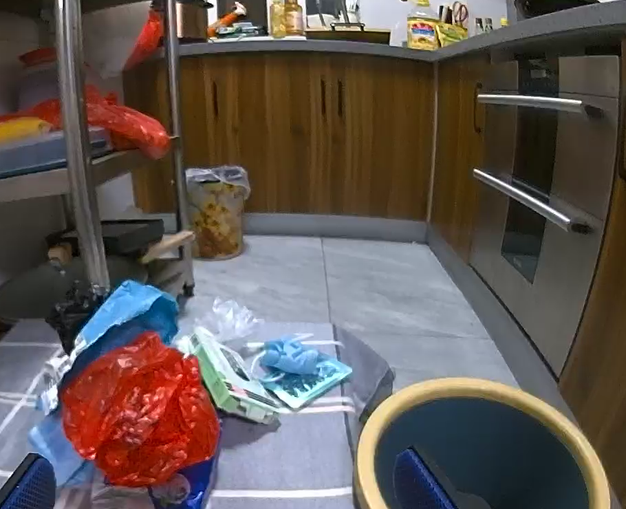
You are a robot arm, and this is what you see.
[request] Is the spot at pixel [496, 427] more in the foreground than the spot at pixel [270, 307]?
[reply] yes
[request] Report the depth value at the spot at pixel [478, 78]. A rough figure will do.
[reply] 1.12 m
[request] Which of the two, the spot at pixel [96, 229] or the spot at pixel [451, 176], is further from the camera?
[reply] the spot at pixel [451, 176]
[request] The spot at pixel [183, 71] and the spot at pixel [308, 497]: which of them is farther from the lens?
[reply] the spot at pixel [183, 71]
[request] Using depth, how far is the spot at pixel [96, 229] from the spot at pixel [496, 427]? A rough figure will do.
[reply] 0.59 m
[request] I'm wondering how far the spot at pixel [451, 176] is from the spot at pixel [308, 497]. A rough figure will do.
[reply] 1.31 m
